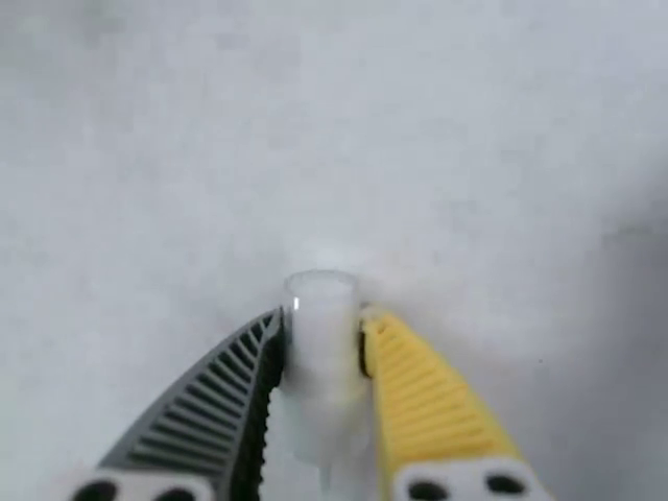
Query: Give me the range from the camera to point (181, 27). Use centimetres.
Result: 10.4 centimetres
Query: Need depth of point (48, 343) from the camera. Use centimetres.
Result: 13.2 centimetres
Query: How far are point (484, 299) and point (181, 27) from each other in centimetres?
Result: 10.4 centimetres
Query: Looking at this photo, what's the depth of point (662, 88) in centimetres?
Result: 11.4 centimetres
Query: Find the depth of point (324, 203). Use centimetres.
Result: 12.2 centimetres
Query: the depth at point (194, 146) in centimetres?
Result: 11.4 centimetres
